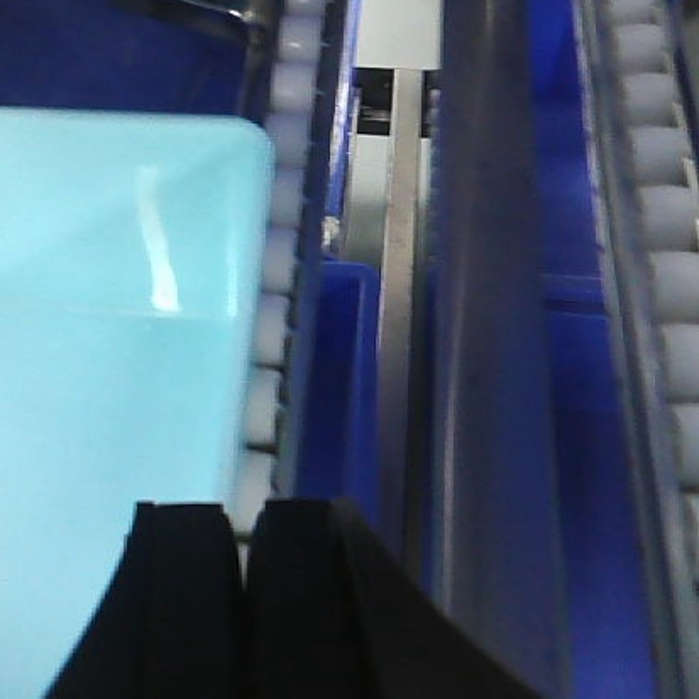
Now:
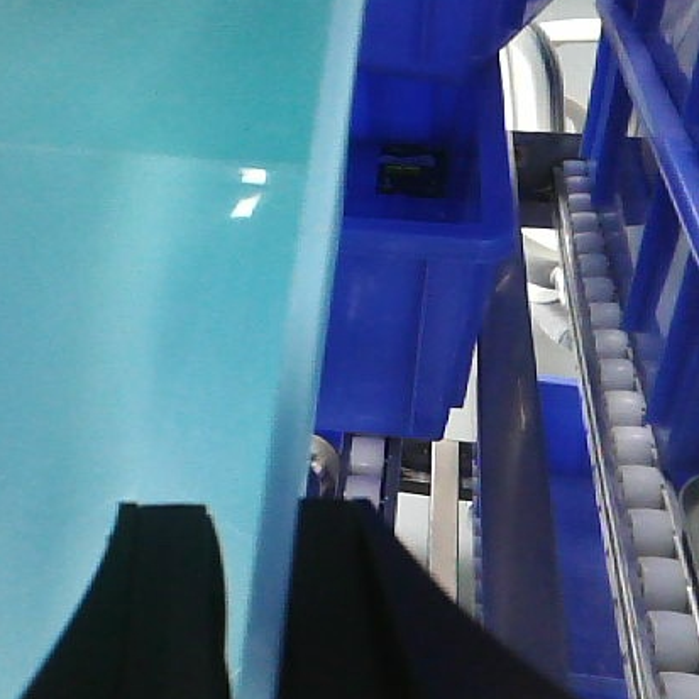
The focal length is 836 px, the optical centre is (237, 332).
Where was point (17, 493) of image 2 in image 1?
out of view
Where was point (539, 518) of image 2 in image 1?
[513, 34]
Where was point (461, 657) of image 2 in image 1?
on the gripper
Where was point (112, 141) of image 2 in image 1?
out of view
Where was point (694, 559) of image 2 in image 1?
[690, 70]
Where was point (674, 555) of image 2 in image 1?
[665, 74]
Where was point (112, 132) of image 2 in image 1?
out of view
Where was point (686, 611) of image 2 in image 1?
[674, 128]
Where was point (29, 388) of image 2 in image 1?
out of view
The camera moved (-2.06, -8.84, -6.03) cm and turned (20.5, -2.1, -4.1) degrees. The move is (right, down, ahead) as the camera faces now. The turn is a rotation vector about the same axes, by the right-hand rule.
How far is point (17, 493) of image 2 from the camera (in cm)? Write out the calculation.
Match in image 1: out of view, so can't triangulate
Estimated depth ≈ 22.5 cm
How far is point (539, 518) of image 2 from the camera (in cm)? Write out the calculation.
Match in image 1: (513, 34)
Lens distortion: small
Corrected for the turn = (513, 34) rotated by (-20.5, 2.1, 4.1) degrees = (541, 363)
Parallax in y = 363 − 518 = -155 px
Pixels from centre = 363 − 332 = 31 px
Depth = (focal length × move down − pixels from centre × move ahead) ÷ parallax = (836 × (-8.84) − 31 × (-6.03)) ÷ (-155) = (-7390.24 − (-186.93)) ÷ (-155) = -7203.31 ÷ (-155) = 46.5 cm
